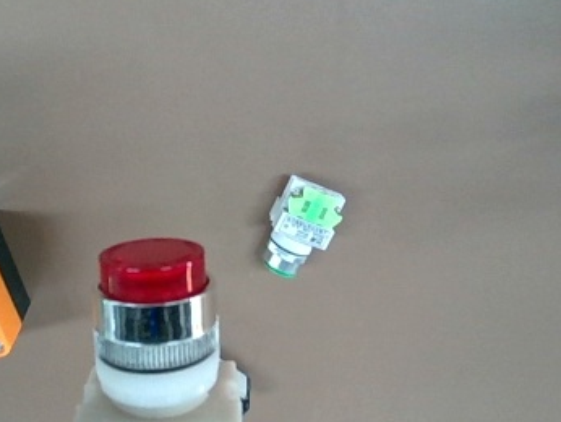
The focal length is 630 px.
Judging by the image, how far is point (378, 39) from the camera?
1.312 ft

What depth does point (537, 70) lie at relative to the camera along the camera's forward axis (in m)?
0.424

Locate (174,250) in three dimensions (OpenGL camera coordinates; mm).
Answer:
(-23, -9, -135)

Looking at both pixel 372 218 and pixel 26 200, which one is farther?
pixel 372 218

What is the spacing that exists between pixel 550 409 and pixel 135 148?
386 millimetres

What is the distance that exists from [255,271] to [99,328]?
311 mm

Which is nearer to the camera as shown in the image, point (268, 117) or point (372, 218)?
point (268, 117)

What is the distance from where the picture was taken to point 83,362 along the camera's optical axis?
1.452ft

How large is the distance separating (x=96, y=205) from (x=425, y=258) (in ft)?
0.761

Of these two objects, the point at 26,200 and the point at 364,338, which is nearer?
the point at 26,200

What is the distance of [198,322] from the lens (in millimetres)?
130

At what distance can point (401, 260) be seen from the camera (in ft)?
1.493

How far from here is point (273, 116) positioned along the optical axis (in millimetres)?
405

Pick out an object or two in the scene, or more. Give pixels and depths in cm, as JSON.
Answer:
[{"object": "red button", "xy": [156, 362], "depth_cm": 12.6}]

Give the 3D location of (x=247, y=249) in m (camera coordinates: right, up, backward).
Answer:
(-0.024, -0.026, -0.433)

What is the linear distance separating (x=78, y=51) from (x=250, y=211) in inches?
5.93

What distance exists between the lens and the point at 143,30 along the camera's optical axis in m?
0.373

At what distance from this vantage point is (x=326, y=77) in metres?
0.402
